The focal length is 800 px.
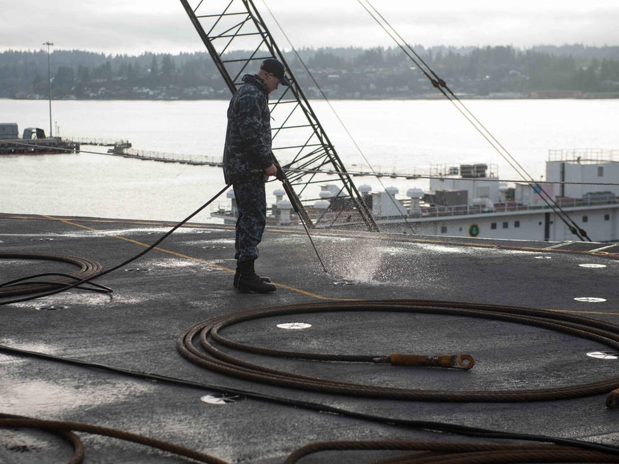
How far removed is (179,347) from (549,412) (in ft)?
6.98

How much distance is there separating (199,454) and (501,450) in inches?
45.9

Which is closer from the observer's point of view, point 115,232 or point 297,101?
point 115,232

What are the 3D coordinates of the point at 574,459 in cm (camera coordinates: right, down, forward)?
(102, 87, 308)

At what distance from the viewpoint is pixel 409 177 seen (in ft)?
51.6

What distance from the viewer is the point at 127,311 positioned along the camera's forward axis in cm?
585

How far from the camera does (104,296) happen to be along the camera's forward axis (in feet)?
21.0

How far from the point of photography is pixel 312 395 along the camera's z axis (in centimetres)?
394

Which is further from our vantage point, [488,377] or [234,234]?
[234,234]

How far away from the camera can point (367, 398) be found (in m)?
3.86

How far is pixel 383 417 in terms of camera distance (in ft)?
11.7

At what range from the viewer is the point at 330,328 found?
17.5 ft

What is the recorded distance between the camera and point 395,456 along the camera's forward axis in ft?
10.5

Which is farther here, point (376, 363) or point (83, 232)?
point (83, 232)

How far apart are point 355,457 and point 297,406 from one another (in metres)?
0.61

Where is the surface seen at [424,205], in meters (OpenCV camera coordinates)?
(9.22, -2.09, 64.54)

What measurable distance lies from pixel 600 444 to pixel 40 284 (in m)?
4.79

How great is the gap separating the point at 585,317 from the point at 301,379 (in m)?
2.44

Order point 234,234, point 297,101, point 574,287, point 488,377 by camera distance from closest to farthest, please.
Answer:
point 488,377
point 574,287
point 234,234
point 297,101

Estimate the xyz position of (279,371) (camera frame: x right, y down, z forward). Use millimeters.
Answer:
(-155, 725, 4176)

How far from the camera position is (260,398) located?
151 inches

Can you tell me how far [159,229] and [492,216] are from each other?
175 feet

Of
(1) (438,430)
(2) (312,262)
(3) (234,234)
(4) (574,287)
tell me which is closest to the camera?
(1) (438,430)
